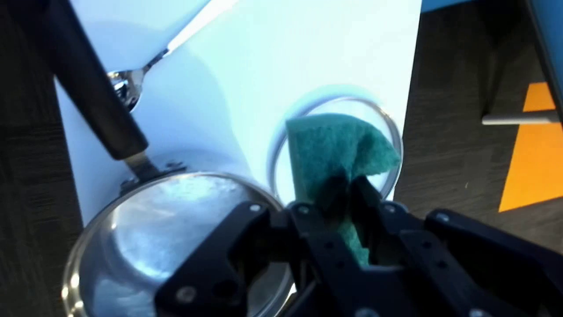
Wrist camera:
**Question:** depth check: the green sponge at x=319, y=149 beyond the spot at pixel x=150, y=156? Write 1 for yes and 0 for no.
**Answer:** 0

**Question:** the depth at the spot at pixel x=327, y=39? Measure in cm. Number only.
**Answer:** 33.4

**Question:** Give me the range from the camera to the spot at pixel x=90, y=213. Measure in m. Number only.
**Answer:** 0.303

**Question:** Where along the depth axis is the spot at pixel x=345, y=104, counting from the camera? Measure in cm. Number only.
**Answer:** 36.5

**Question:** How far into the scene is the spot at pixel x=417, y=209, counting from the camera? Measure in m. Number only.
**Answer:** 1.381

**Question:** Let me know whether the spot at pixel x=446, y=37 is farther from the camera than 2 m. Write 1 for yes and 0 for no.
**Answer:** 0

